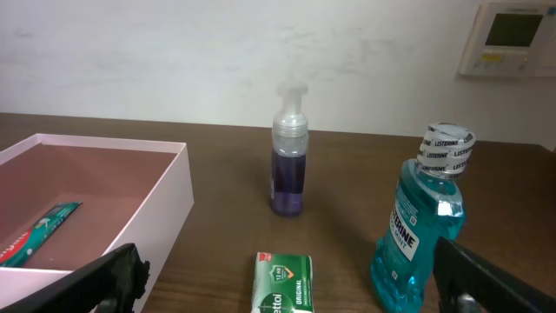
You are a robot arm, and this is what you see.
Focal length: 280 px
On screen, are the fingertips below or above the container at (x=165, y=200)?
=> Below
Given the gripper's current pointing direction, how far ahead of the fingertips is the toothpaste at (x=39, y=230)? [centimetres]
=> 17.7cm
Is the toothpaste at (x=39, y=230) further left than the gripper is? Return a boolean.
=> True
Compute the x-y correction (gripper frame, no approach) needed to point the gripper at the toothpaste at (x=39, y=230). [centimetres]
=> Left: 26.7cm, then down: 13.6cm
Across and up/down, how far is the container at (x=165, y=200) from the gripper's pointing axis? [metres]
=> Left: 0.114m, then down: 0.091m
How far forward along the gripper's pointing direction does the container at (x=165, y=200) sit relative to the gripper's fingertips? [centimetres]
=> 17.2cm
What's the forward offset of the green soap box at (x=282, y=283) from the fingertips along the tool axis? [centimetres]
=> 10.7cm
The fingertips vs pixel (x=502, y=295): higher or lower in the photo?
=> Higher
